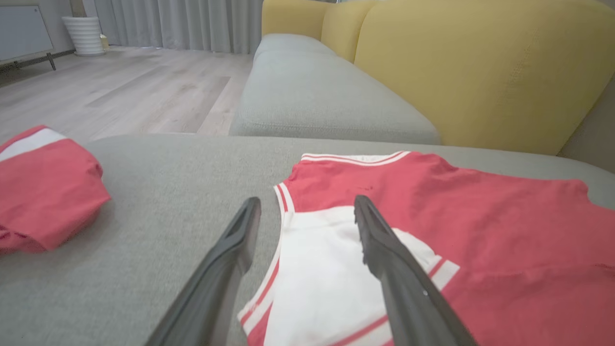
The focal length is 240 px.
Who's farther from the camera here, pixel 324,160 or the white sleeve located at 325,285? Pixel 324,160
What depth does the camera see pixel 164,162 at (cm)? Roughly 31.1 centimetres
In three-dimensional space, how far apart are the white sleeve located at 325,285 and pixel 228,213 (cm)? Roughly 12.1 centimetres
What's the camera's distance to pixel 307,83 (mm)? Roughly 759 millimetres
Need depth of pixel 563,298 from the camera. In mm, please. Roughly 169 millimetres
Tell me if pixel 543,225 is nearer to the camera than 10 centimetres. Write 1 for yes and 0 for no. 0
